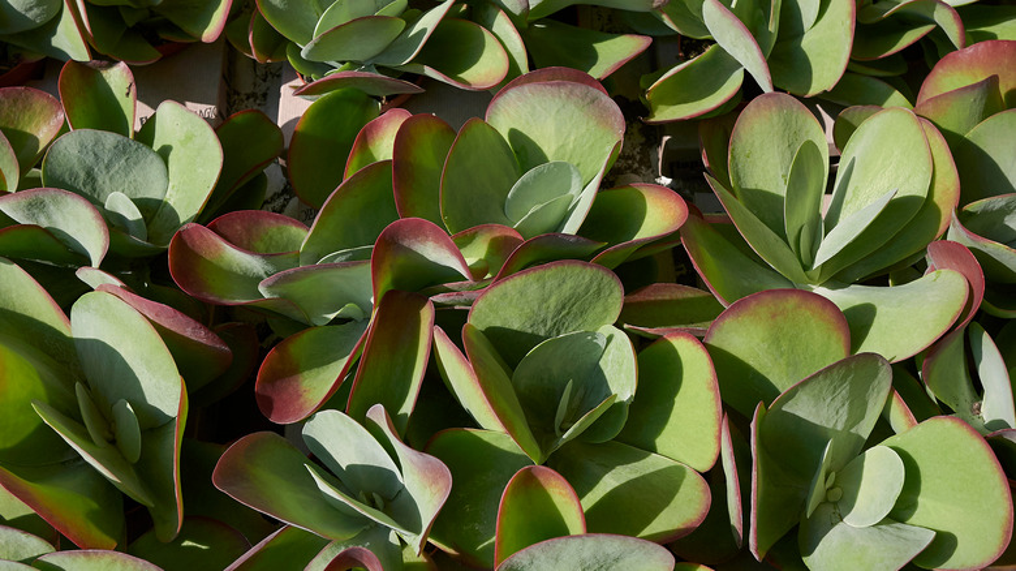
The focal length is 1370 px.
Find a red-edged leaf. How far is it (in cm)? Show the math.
Pixel: (394, 357)
Opposite edges: (361, 419), (412, 293)
Size in the image = sqrt((412 - 361)^2 + (419 - 293)^2) = 136 px
Real size: about 9.2 cm
Distance = focal length * real size / size in the image = 1370 * 9.2 / 136 = 92.7 cm
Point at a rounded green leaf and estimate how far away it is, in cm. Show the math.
Pixel: (922, 218)
Opposite edges: (859, 280), (951, 154)
Size in the image = sqrt((951 - 859)^2 + (280 - 154)^2) = 156 px
Real size: about 11.8 cm
Distance = focal length * real size / size in the image = 1370 * 11.8 / 156 = 103.6 cm
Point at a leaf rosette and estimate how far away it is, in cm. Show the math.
Pixel: (832, 224)
Opposite edges: (707, 177), (965, 284)
Size in the image = sqrt((965 - 707)^2 + (284 - 177)^2) = 279 px
Real size: about 21.1 cm
Distance = focal length * real size / size in the image = 1370 * 21.1 / 279 = 103.6 cm
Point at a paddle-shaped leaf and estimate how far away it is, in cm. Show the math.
Pixel: (809, 439)
Opposite edges: (749, 544), (872, 353)
Size in the image = sqrt((872 - 749)^2 + (544 - 353)^2) = 227 px
Real size: about 15.2 cm
Distance = focal length * real size / size in the image = 1370 * 15.2 / 227 = 91.7 cm
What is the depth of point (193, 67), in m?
1.259
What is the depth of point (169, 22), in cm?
123.7
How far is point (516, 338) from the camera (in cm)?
95.8
